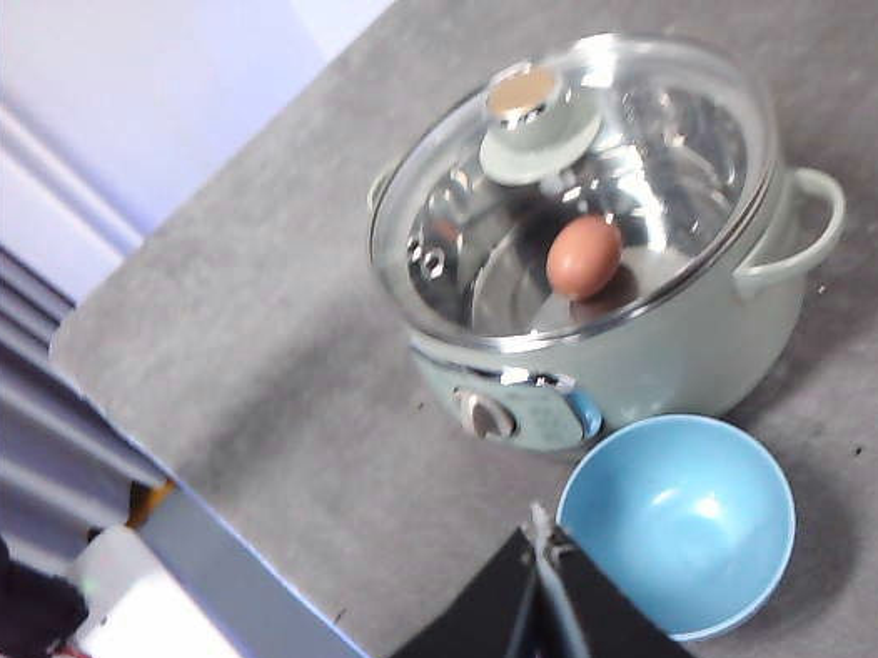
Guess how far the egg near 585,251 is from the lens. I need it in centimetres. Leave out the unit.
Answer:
45.4
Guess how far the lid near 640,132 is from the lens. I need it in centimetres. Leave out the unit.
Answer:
45.7
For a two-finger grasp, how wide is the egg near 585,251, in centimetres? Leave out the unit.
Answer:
4.3
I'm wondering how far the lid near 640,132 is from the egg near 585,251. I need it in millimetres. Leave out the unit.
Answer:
80
